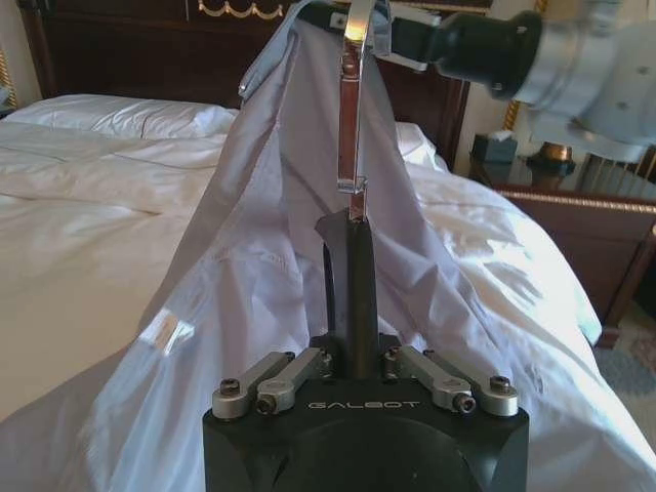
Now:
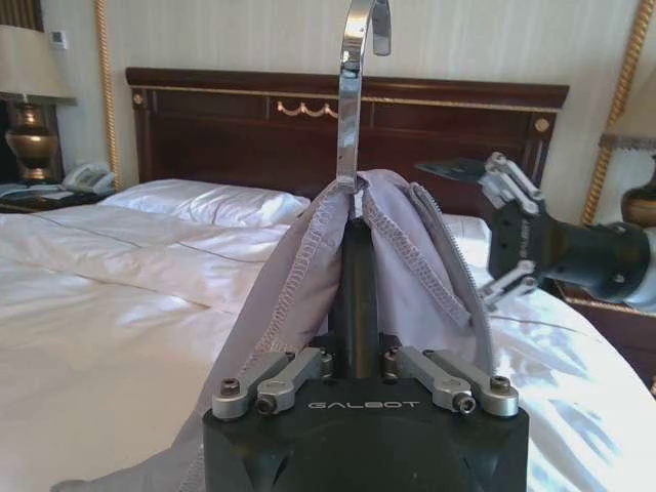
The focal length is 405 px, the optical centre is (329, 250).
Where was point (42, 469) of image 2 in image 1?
[24, 359]
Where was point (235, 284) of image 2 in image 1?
[183, 190]
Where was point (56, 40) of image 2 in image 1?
out of view
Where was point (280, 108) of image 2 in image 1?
[201, 7]
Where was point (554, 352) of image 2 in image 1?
[487, 226]
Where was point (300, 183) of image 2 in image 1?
[231, 96]
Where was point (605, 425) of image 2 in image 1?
[529, 278]
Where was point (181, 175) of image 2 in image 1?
[94, 90]
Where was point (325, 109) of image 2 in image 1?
[252, 8]
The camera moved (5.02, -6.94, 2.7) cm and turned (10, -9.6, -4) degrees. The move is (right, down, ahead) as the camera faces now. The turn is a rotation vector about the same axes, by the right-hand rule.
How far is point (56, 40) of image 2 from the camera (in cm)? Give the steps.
Match in image 1: out of view, so can't triangulate
Depth by eye: about 212.1 cm
